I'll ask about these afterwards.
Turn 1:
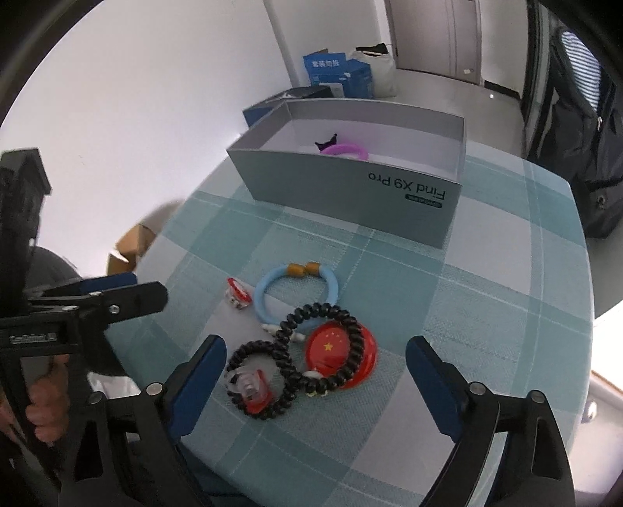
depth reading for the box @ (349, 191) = 15.5 centimeters
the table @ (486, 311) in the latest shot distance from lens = 12.7 centimeters
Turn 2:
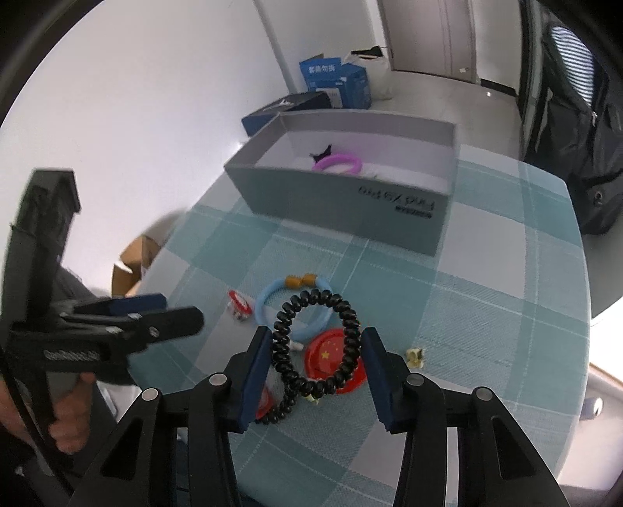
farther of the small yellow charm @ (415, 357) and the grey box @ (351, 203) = the grey box
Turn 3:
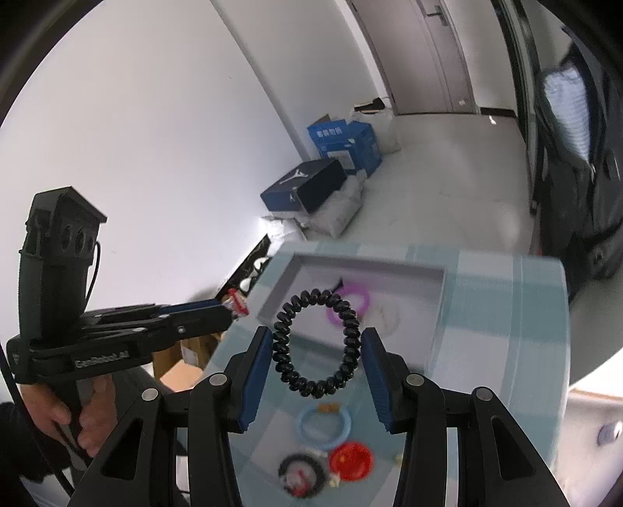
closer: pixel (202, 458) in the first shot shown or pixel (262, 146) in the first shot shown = pixel (202, 458) in the first shot shown
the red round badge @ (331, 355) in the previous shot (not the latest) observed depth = 14.2 centimeters
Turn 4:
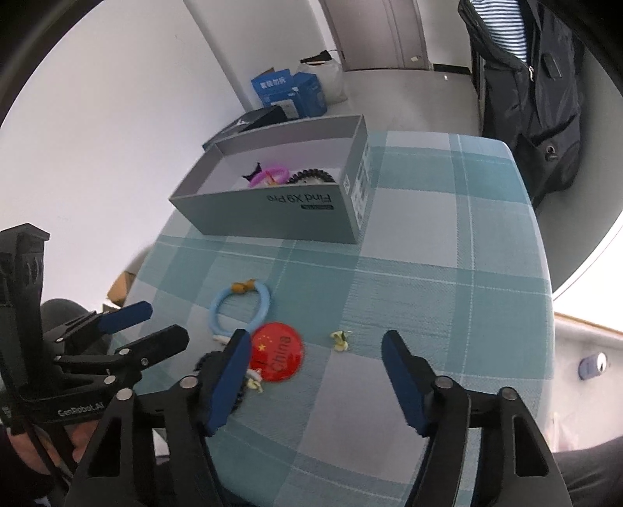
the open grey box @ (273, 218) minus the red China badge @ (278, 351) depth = 3.0 centimeters
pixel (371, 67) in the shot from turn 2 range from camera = 99.7 centimeters
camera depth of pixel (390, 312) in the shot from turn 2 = 15.3 centimeters
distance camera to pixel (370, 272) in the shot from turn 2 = 17.1 centimeters
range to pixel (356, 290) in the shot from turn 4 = 16.6 centimeters
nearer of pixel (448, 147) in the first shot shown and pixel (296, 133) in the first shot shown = pixel (448, 147) in the first shot shown
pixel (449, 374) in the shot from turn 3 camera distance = 18.9 centimeters
